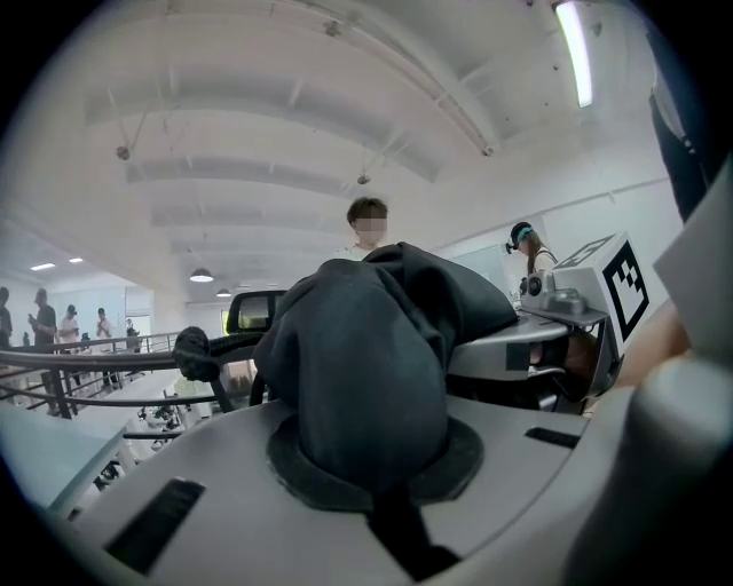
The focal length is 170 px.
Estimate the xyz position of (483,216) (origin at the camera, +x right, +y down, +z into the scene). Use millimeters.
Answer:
(2142, -1409, 2694)

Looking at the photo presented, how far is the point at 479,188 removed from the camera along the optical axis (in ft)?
8.408

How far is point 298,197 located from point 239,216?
1.608 metres

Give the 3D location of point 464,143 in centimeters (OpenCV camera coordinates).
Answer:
(156.6, -242.8, 206.1)

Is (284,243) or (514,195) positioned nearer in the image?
(514,195)

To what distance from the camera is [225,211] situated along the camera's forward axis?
3123 millimetres

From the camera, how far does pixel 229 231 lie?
12.088 feet

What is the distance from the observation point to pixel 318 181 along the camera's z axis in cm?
317.0

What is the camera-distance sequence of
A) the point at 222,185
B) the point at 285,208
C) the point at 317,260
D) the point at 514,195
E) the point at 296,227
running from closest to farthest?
the point at 514,195 < the point at 222,185 < the point at 285,208 < the point at 296,227 < the point at 317,260

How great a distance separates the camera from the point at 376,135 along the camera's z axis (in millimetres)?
2117

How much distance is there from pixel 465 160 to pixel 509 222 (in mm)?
1412

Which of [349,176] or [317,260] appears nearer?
[349,176]

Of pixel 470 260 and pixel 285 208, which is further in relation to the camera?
pixel 470 260

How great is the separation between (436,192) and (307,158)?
8.675ft

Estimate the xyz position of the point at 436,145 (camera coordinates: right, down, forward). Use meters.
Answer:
(1.149, -2.453, 2.248)

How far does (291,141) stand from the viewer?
6.830ft

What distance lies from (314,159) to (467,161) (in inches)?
110.67

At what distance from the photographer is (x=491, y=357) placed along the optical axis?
10.8 cm

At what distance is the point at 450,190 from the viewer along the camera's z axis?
2991 mm

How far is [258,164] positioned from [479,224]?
13.794ft

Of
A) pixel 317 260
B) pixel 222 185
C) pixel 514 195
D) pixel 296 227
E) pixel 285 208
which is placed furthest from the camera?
pixel 317 260

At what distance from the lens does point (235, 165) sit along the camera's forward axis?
86.69 inches

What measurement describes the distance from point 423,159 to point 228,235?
16.269 ft
